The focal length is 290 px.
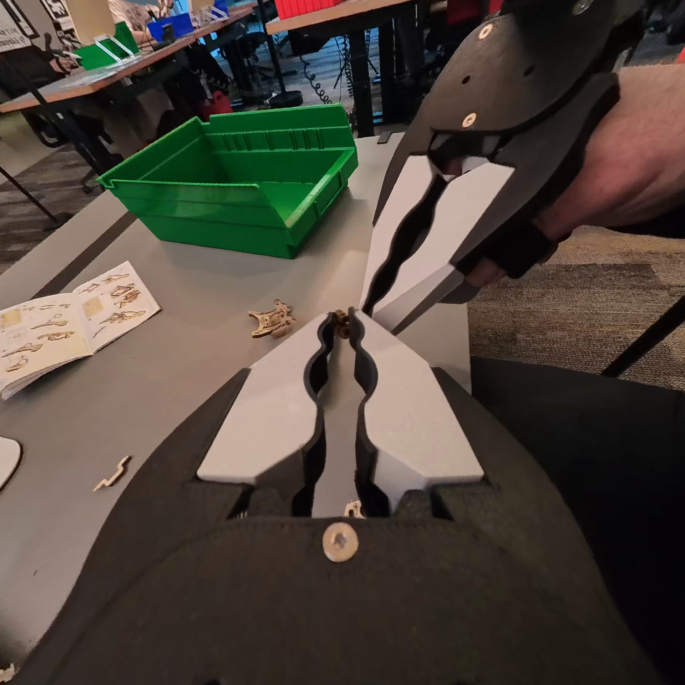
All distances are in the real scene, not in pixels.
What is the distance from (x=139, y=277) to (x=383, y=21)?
4.952 ft

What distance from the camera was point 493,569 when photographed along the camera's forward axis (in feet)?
0.15

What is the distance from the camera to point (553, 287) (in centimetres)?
110.7

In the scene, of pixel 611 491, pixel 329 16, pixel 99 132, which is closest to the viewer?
pixel 611 491

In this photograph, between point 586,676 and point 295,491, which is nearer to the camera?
point 586,676

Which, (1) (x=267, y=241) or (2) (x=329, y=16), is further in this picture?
(2) (x=329, y=16)

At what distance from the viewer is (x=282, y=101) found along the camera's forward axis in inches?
119.45

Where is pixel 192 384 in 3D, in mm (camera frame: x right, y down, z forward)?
(-148, 41, 285)

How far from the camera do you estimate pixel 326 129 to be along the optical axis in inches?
16.26

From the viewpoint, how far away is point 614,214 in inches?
5.57

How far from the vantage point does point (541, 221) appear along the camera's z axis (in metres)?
0.13

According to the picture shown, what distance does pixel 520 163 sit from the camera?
0.11 meters

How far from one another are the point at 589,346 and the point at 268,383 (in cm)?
119.0

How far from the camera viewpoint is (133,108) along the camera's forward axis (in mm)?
2208

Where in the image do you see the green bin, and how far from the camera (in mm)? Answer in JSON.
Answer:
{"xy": [237, 193], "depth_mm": 302}

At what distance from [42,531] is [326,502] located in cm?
22.9

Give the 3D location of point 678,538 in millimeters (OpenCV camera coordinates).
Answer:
(185, 108, 158)

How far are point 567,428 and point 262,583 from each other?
0.25m
